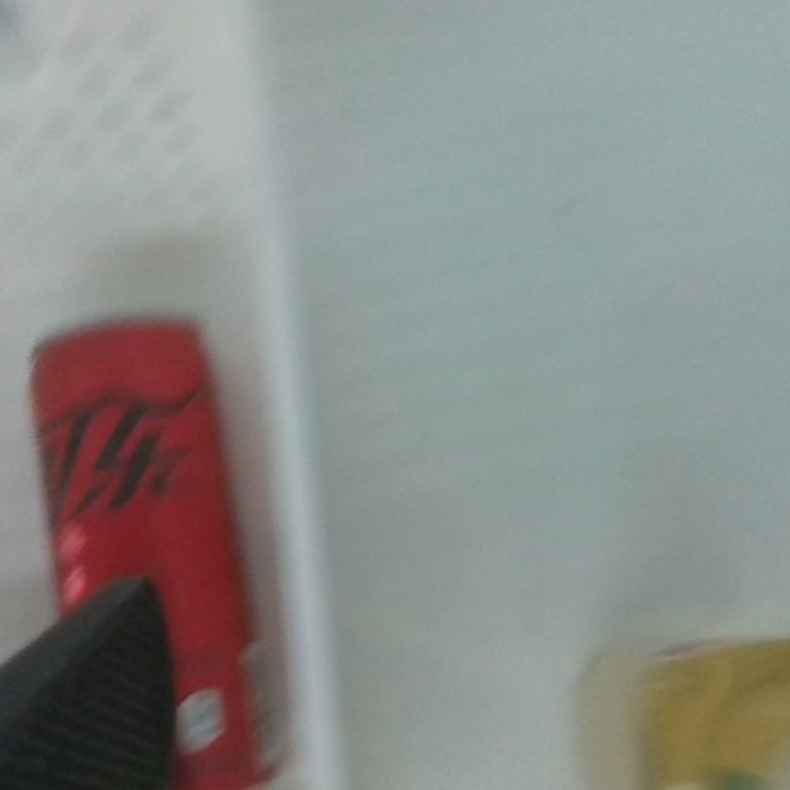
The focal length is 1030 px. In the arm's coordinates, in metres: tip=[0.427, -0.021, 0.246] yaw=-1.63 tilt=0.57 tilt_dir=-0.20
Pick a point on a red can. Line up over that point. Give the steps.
Red can: pixel (142, 537)
Where the gripper would land: (413, 611)
Gap right in the picture: about -0.074 m
Gap up in the picture: about 0.024 m
Picture right, in the arm's axes = (cos(yaw), sin(yaw)) = (cos(-1.63), sin(-1.63)) = (-0.059, -0.998)
Picture up, in the arm's axes = (-sin(yaw), cos(yaw)) = (0.998, -0.059)
Move = gap right * picture right + gap up * picture up = -0.074 * (-0.059, -0.998) + 0.024 * (0.998, -0.059) = (0.028, 0.072) m
New position = tip + move = (0.427, -0.021) + (0.028, 0.072) = (0.455, 0.051) m
Length of the move = sqrt(0.028^2 + 0.072^2) = 0.077 m
Lined up before moving (within 0.02 m)? 0.077 >= 0.02, so no
